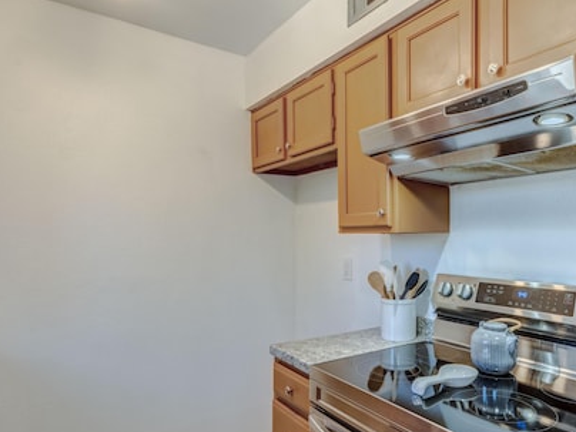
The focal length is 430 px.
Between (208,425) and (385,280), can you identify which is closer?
(385,280)

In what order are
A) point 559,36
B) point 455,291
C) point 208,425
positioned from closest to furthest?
point 559,36
point 455,291
point 208,425

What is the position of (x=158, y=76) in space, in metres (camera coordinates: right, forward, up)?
(-0.67, 2.47, 0.75)

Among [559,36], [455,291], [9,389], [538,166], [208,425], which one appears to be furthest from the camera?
[208,425]

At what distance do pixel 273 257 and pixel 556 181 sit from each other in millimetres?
1788

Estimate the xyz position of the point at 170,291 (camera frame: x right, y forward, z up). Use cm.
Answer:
(-63, 244, -42)

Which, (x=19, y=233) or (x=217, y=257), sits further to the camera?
(x=217, y=257)

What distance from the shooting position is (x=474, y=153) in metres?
1.21

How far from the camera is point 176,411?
7.99ft

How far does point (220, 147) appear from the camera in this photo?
103 inches

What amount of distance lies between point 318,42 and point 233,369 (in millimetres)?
1877

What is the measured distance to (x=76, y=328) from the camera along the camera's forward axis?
7.33 ft

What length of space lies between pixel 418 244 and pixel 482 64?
84cm

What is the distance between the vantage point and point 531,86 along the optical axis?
87 centimetres

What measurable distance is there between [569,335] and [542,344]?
0.08 meters

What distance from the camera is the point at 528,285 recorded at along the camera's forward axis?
1.31m

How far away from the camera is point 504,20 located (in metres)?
1.15

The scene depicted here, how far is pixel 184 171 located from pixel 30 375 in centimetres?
122

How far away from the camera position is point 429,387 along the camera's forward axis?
1088mm

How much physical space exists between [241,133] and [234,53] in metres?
0.47

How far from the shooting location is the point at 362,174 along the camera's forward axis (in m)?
1.69

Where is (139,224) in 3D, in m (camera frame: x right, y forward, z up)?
(-0.76, 2.39, -0.05)
